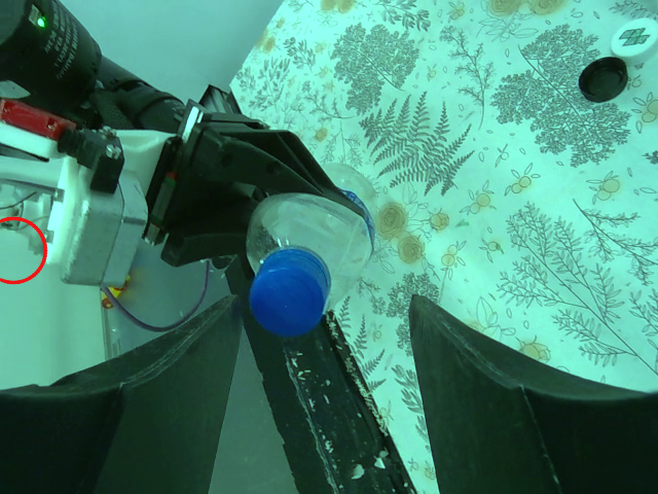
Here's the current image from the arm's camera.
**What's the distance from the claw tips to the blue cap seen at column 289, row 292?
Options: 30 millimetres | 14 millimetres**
14 millimetres

